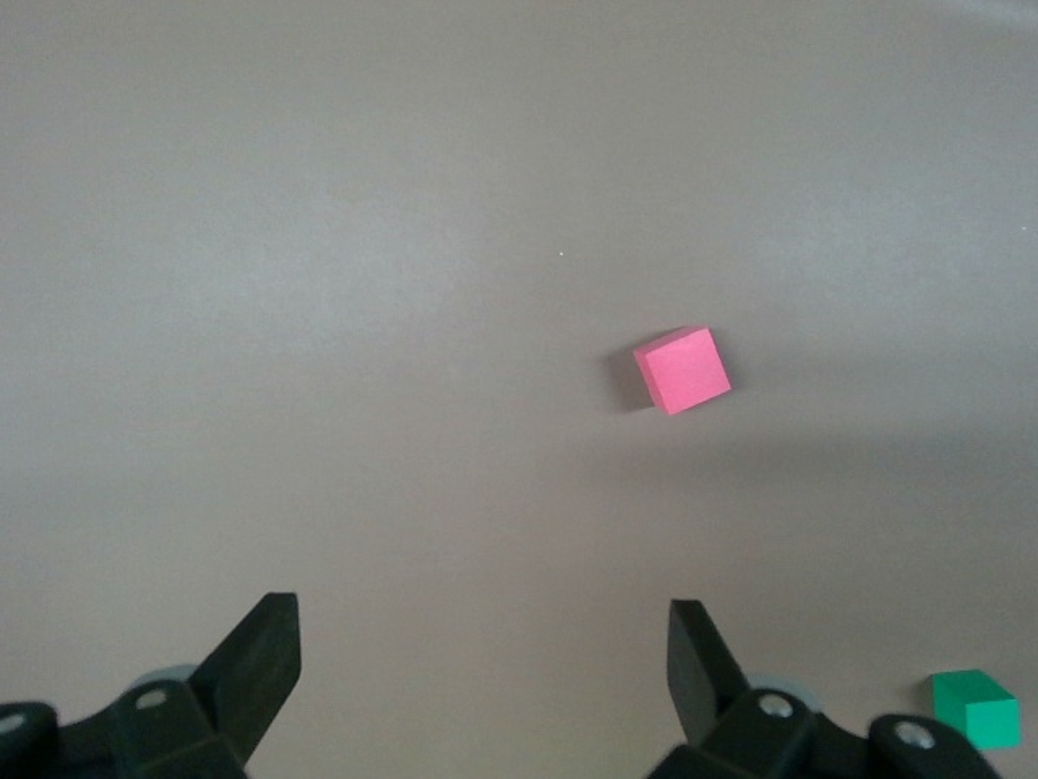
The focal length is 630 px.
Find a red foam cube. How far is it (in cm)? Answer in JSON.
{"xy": [683, 369], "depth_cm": 54.5}
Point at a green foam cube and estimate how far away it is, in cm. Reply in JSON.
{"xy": [970, 701], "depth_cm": 60.1}
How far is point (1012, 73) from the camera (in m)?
0.565
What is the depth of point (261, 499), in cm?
62.8
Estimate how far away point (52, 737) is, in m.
0.099
